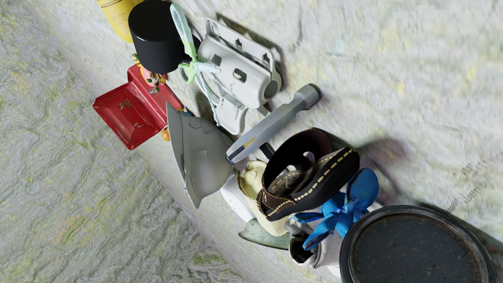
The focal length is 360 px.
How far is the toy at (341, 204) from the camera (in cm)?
45.7
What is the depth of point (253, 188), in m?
0.655
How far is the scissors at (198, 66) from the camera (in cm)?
48.3
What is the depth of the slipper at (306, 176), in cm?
47.5
